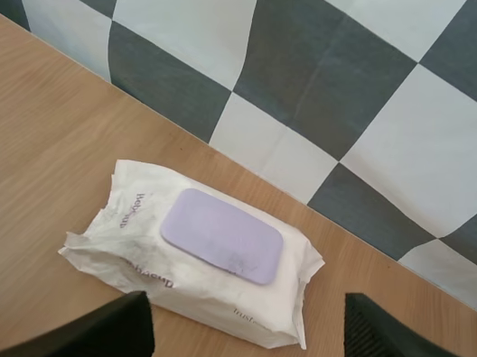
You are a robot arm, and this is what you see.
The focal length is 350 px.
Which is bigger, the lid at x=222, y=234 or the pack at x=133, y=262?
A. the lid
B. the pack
B
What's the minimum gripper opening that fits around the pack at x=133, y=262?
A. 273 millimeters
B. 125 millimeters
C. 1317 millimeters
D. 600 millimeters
B
